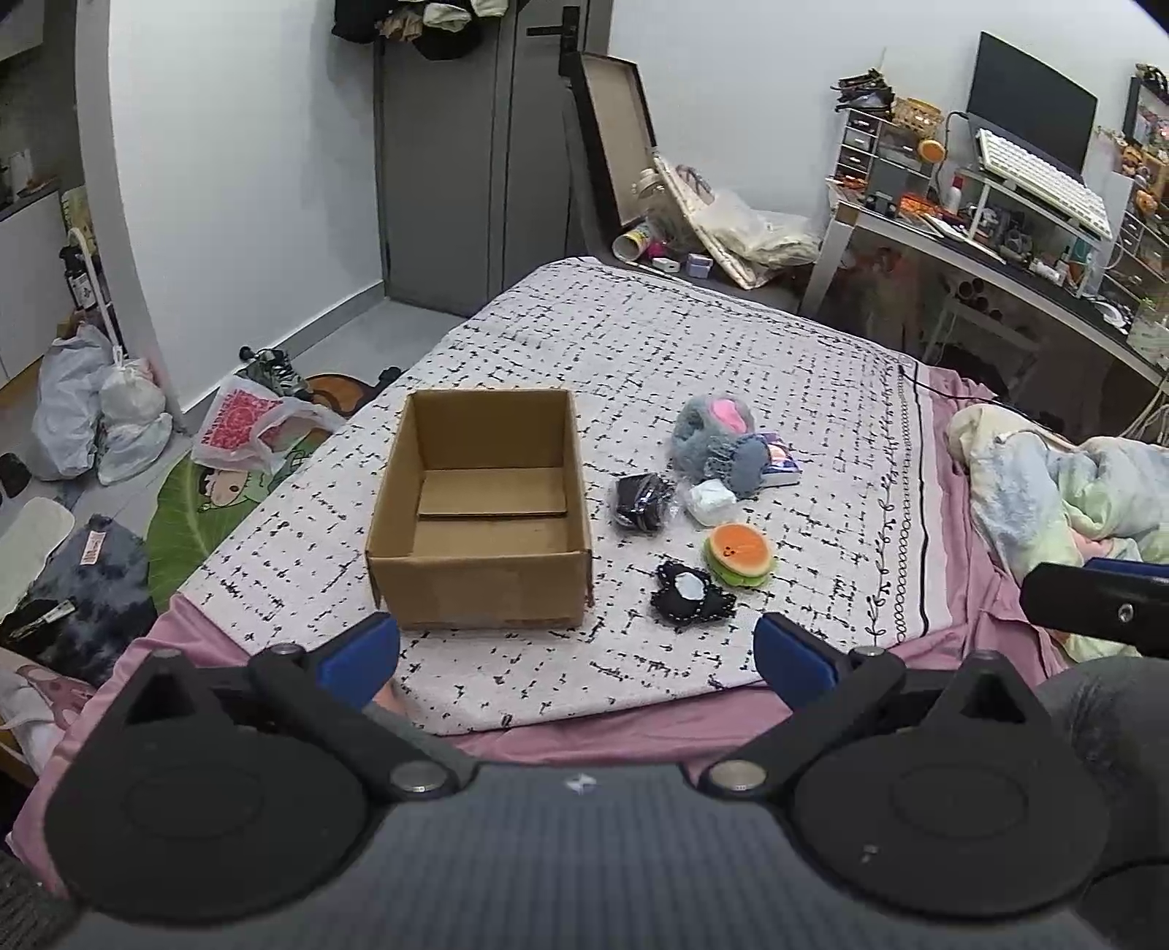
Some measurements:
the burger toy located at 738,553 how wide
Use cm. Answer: 6.0 centimetres.
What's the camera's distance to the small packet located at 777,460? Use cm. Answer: 54.2 centimetres.
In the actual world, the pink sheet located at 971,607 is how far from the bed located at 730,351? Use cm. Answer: 49.1 centimetres.
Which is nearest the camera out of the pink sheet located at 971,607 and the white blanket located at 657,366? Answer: The pink sheet.
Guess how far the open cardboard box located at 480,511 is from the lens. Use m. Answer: 0.508 metres.
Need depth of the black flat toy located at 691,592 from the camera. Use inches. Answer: 16.9 inches.
